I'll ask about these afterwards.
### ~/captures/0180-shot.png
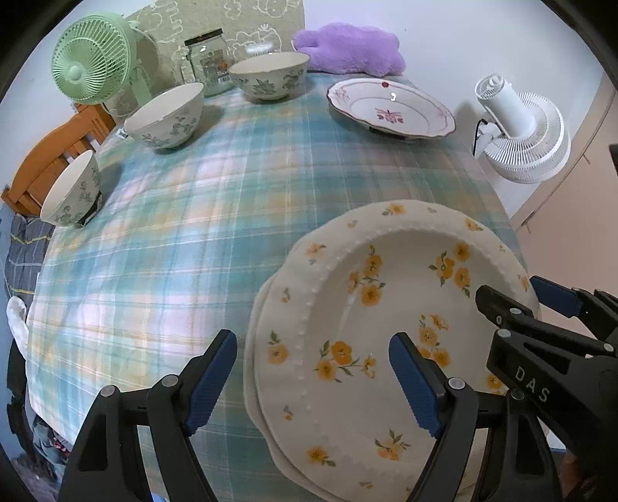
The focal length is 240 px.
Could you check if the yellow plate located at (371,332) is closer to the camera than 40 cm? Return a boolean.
True
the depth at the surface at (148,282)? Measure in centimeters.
About 18.3 cm.
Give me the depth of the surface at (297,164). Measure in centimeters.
About 23.2 cm.
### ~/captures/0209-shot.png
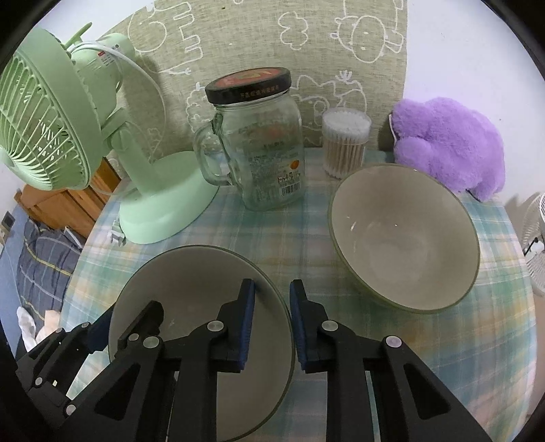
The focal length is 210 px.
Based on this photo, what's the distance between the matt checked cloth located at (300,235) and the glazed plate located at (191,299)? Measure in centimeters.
About 12.0 cm.
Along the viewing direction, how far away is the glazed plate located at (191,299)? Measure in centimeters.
About 14.2 cm.
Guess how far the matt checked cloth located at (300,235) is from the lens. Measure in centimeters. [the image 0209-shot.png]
About 20.8 cm.
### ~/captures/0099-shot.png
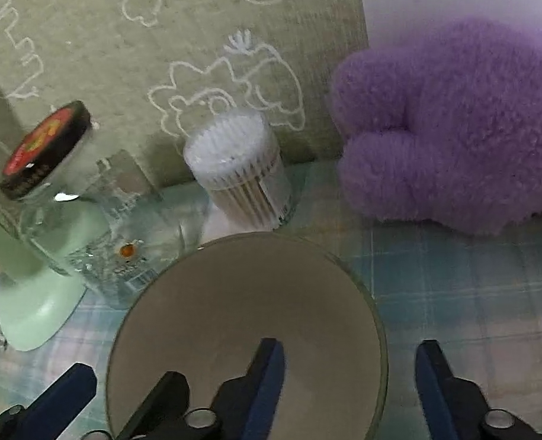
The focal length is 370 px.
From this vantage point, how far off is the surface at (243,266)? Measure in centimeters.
About 16.9 cm.
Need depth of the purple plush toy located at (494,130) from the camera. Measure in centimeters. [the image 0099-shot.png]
About 15.8 cm.
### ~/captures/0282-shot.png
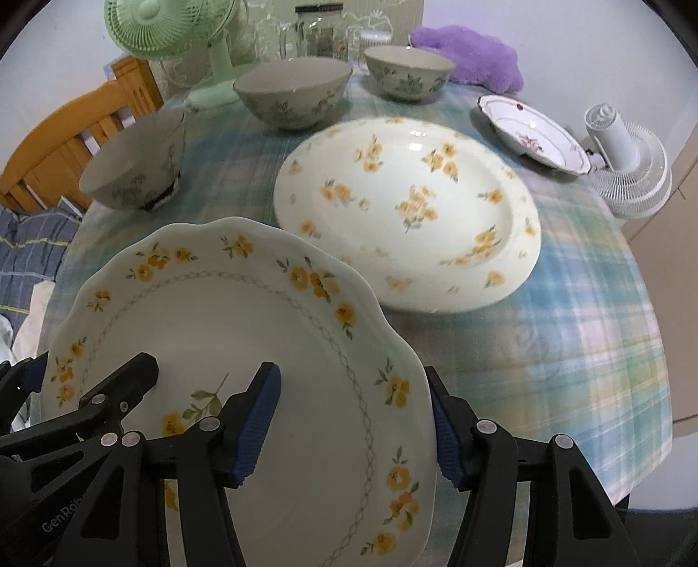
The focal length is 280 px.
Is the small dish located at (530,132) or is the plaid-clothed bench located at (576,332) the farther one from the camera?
The small dish.
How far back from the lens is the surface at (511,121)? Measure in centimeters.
About 31.2 cm.
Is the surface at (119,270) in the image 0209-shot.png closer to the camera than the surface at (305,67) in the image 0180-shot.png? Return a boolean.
True
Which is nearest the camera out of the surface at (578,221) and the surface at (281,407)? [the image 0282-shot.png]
The surface at (281,407).
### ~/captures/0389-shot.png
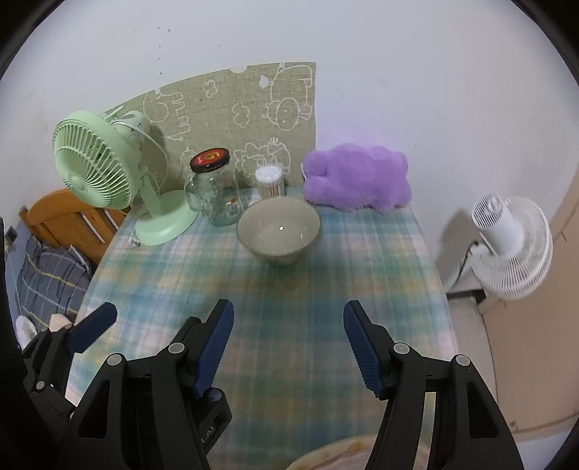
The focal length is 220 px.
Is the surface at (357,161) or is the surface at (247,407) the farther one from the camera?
The surface at (357,161).
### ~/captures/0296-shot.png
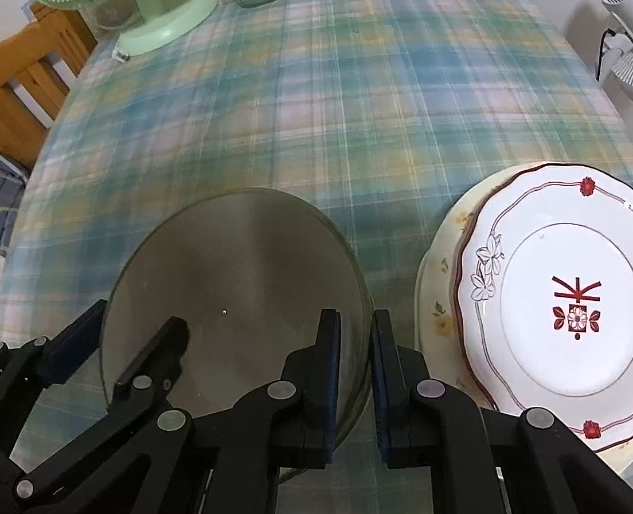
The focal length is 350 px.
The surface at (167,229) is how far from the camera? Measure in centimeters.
About 15.0 cm.
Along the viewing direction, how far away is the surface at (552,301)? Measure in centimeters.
About 17.9 cm.
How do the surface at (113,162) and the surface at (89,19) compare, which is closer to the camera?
The surface at (113,162).
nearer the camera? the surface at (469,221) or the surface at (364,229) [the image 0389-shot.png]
The surface at (364,229).
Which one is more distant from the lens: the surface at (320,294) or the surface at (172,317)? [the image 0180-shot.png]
The surface at (172,317).
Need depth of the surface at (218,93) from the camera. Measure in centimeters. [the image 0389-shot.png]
About 34.0 cm.
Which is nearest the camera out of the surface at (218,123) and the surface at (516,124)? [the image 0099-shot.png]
The surface at (516,124).
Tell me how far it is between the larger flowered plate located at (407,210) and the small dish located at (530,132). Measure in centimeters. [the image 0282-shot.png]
About 29.3 cm.
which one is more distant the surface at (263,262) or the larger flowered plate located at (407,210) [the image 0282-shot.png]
The larger flowered plate located at (407,210).
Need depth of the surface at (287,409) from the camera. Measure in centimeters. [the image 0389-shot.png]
About 22.0 cm.
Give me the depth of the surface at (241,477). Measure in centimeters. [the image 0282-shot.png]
About 6.0 cm.
